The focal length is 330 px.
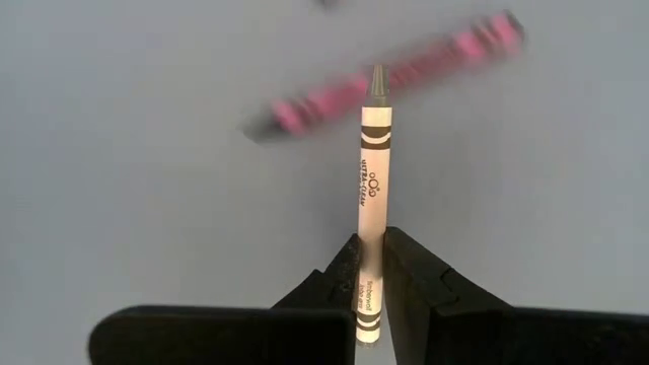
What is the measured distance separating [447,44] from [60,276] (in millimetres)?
166

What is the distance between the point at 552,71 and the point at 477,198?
0.164ft

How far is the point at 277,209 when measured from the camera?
0.119m

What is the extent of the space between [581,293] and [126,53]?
0.613 ft

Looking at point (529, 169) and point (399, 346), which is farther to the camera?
point (529, 169)

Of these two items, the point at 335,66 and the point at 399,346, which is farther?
the point at 335,66

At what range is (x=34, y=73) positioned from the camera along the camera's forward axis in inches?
4.52

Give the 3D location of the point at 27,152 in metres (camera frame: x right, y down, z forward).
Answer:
(-0.109, -0.012, 0.119)

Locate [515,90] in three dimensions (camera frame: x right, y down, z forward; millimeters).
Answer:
(65, -33, 113)

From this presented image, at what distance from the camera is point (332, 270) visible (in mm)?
73

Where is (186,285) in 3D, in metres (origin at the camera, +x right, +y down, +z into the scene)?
(-0.054, 0.038, 0.124)

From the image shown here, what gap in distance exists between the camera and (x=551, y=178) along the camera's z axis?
0.116 metres

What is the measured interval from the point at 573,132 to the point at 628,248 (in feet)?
0.159

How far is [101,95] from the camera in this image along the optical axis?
0.115 meters

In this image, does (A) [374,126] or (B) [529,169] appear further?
(B) [529,169]

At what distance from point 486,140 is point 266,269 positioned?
0.092 meters

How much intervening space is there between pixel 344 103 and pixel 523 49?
64 mm

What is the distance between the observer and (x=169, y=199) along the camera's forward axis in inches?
4.72

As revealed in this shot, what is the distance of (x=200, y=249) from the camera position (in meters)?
0.122

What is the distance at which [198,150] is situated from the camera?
117mm

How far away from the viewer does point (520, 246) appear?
0.393 feet
